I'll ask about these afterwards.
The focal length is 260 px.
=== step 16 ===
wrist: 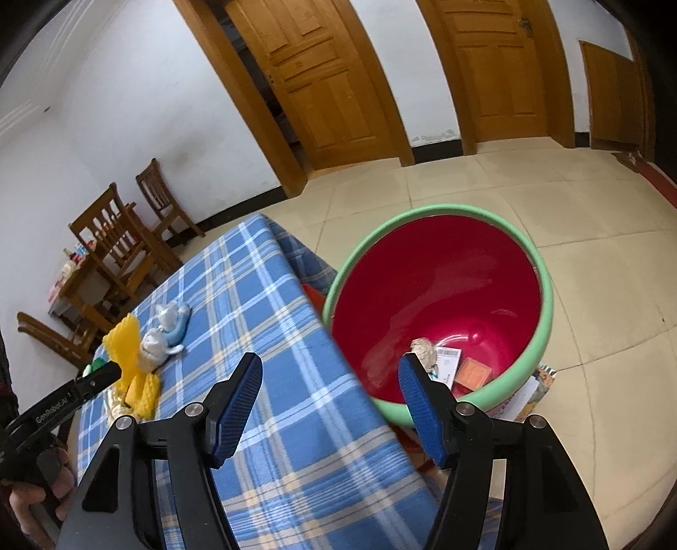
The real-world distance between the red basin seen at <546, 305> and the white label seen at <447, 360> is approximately 268 millimetres.
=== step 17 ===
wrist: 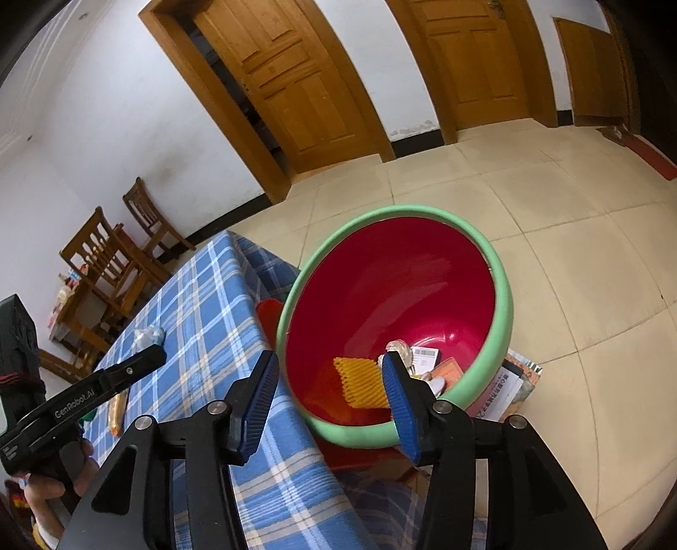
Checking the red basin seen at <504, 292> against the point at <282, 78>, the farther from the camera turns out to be the point at <282, 78>.
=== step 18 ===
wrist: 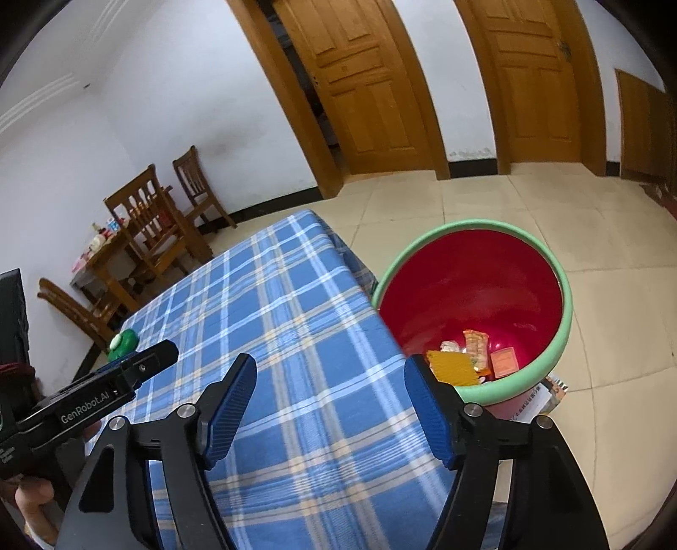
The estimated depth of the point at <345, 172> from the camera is 2228 millimetres.
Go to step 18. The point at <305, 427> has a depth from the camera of 190 millimetres.
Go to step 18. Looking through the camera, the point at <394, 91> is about 1403 millimetres away.
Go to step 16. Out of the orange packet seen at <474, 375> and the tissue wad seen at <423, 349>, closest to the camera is the orange packet.
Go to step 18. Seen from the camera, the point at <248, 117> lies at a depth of 1594 millimetres.
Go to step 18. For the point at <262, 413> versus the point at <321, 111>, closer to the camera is the point at <262, 413>.
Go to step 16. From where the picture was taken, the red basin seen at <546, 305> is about 156 millimetres away.
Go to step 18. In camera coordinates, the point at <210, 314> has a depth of 369 millimetres.
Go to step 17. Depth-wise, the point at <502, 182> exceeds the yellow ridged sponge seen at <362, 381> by 665 millimetres.
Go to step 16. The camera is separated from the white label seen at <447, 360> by 400 millimetres.
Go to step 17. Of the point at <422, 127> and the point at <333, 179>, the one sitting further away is the point at <333, 179>.
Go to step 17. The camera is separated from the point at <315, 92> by 1456 millimetres.
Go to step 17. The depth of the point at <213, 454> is 54 millimetres.
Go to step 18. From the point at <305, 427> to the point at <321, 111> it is 2439 millimetres.
